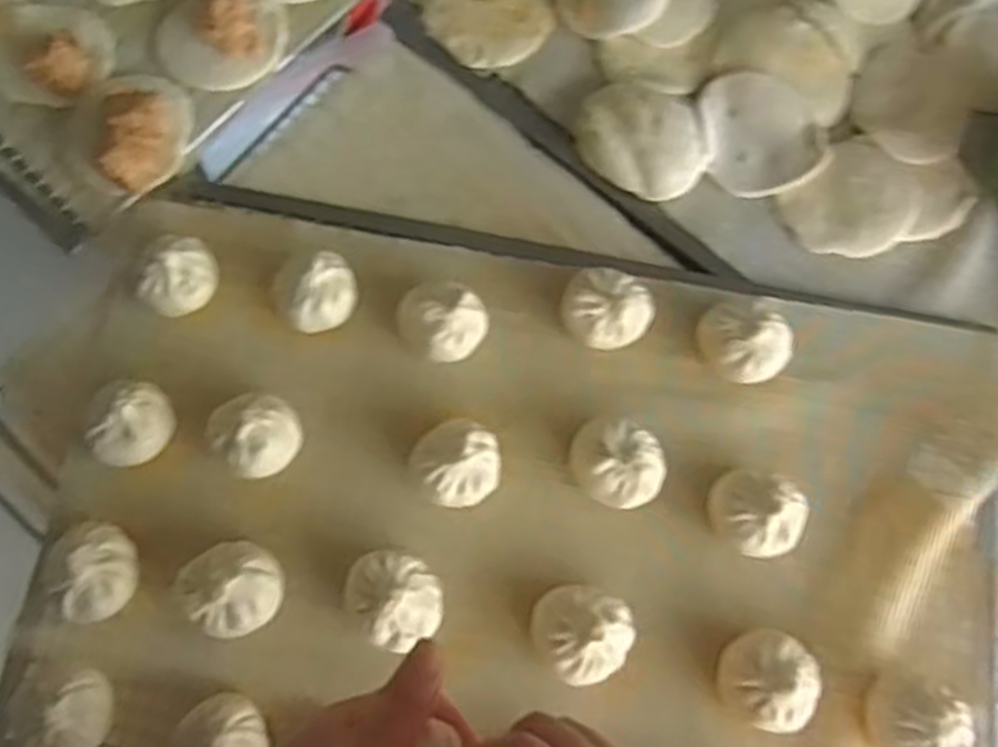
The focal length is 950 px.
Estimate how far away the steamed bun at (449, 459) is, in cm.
59.0
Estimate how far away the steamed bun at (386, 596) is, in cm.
57.4
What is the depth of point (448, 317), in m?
0.606
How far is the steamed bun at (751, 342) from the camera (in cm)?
62.4
